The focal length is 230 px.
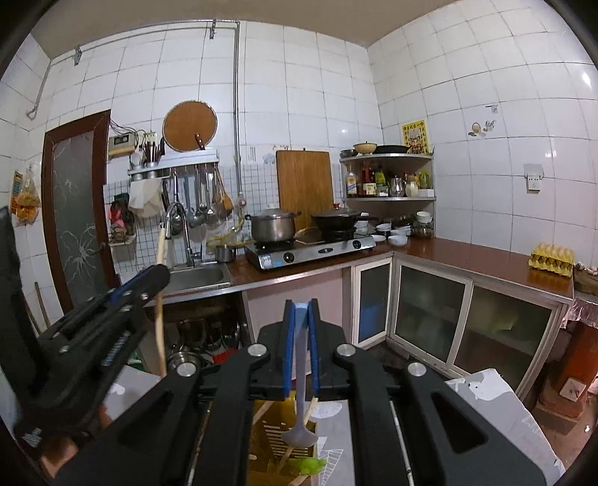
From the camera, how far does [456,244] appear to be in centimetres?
131.4

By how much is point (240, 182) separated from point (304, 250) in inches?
25.92

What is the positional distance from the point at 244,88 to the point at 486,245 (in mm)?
2020

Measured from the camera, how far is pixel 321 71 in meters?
1.560

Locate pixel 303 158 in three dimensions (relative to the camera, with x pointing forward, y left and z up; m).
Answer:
(1.600, -0.028, 0.633)

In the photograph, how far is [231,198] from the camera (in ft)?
4.684

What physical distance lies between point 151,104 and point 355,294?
1.801m

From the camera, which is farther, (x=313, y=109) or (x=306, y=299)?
(x=313, y=109)

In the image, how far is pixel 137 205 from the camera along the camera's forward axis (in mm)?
1045

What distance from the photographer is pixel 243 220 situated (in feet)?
4.851

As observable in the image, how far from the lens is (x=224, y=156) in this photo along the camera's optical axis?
54.19 inches

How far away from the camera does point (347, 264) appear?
1195mm

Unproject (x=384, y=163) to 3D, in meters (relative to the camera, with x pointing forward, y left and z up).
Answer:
(1.690, -0.682, 0.661)

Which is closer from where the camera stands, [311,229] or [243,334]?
[243,334]

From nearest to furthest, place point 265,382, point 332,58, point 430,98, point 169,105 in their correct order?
point 265,382
point 169,105
point 430,98
point 332,58

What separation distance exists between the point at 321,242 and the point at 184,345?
1.099 m

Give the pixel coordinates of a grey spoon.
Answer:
[299, 411]

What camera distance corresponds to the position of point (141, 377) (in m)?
0.367
